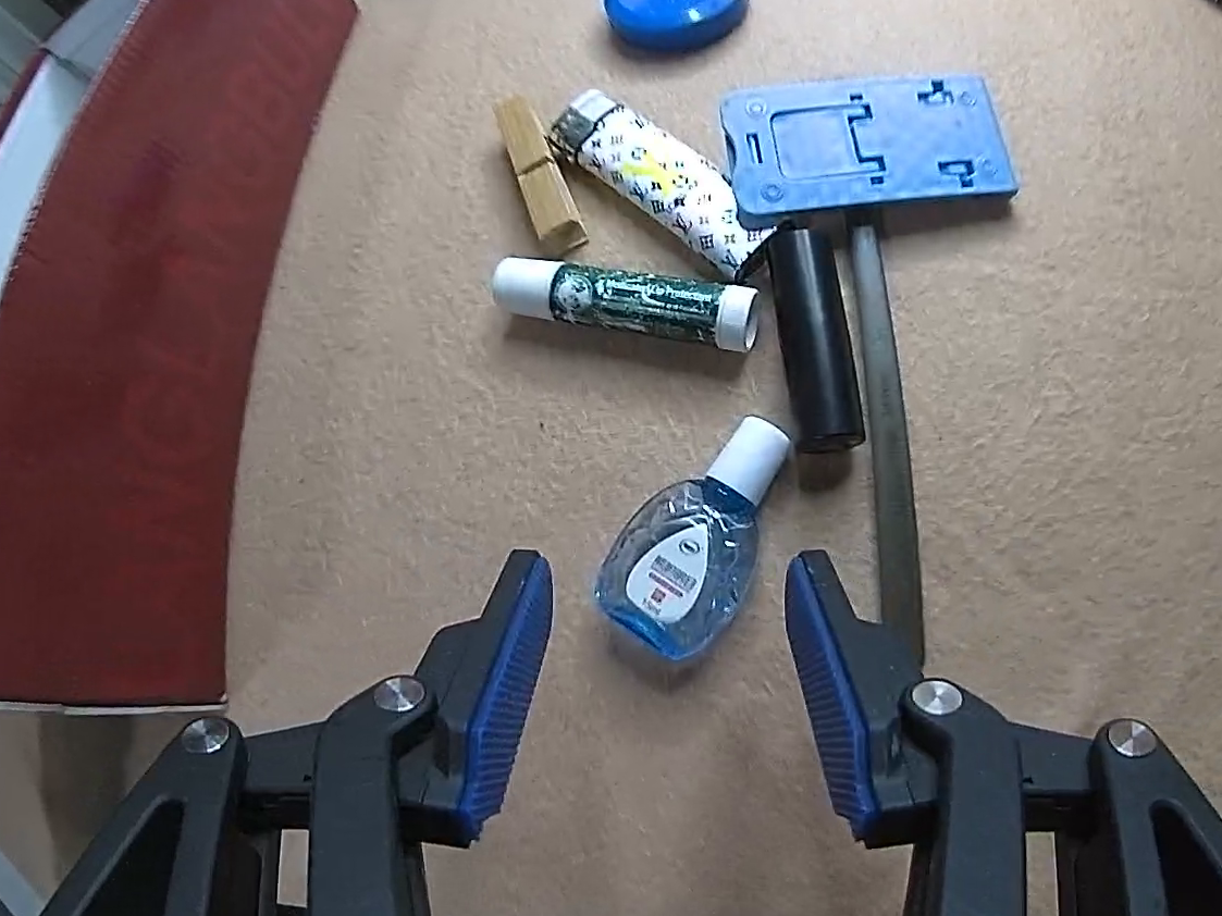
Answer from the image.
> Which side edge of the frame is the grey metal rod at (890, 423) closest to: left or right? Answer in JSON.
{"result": "right"}
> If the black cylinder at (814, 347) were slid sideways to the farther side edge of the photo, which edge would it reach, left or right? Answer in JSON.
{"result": "left"}
